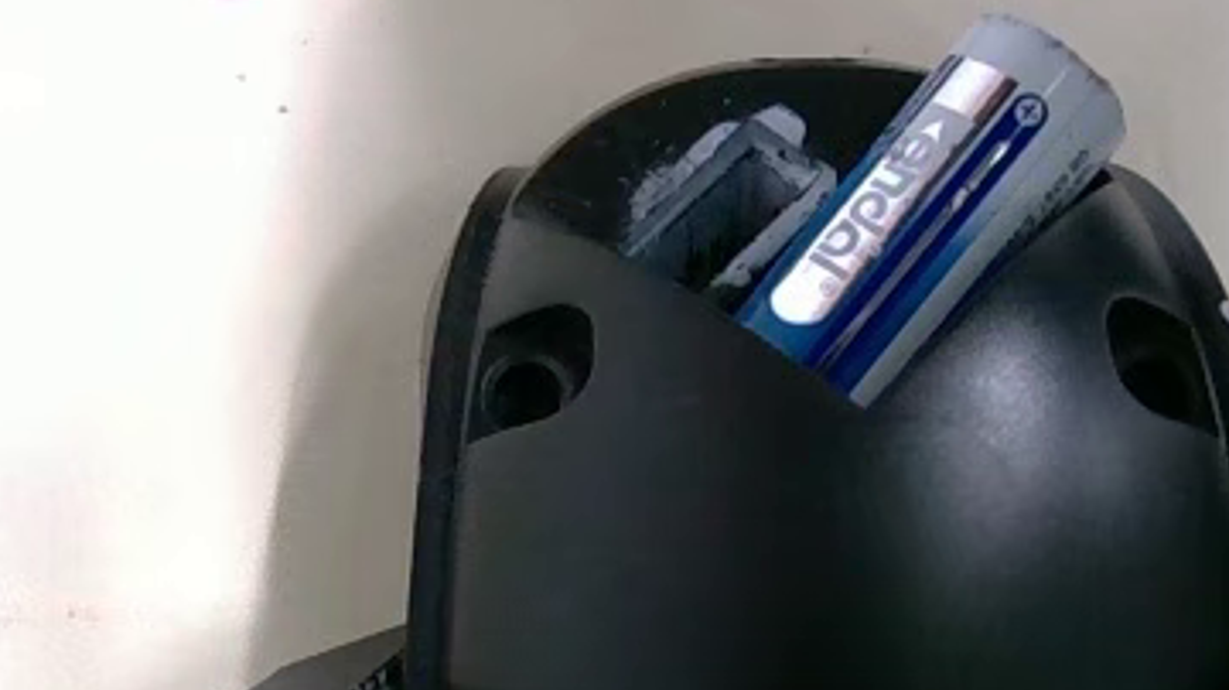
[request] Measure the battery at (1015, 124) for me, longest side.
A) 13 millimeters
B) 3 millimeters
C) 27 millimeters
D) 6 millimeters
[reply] C
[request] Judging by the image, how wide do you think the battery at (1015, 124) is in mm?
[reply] 11 millimeters
